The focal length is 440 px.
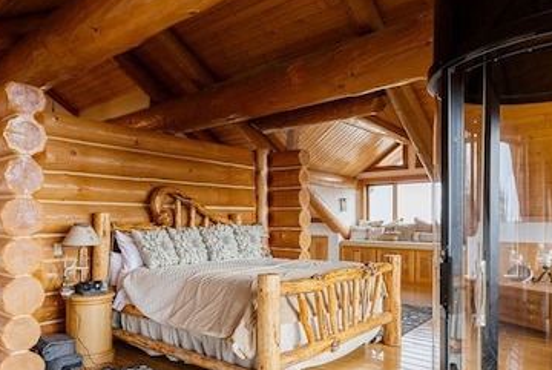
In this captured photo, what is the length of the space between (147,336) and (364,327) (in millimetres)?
1968

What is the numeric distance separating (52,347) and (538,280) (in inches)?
153

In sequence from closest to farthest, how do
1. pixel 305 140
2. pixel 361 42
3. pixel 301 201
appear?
pixel 361 42, pixel 301 201, pixel 305 140

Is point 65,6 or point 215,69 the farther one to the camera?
point 215,69

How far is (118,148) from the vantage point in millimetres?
4789

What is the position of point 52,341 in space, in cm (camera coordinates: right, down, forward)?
(-185, 130, 356)

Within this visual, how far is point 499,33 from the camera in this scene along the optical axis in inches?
81.1

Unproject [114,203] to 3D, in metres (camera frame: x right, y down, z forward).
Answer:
(-1.76, 0.21, 4.75)

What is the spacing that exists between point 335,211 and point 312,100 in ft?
17.5

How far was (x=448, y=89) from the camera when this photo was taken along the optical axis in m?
2.44

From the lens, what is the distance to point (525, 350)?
10.6 feet

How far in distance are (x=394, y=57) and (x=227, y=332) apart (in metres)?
2.55

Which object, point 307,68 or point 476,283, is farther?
point 307,68

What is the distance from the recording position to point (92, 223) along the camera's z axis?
4.49m

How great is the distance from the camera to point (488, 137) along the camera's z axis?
9.72 ft

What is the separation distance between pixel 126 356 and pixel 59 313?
0.80 m

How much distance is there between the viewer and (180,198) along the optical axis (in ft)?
17.3

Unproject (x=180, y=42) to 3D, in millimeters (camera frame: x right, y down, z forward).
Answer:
(-1172, -1726, 5467)

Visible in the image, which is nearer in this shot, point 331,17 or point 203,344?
point 203,344

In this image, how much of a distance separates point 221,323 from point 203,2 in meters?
2.14

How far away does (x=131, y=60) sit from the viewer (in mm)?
5985

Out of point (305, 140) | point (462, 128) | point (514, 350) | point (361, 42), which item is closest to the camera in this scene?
point (462, 128)

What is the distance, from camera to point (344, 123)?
8.11 m
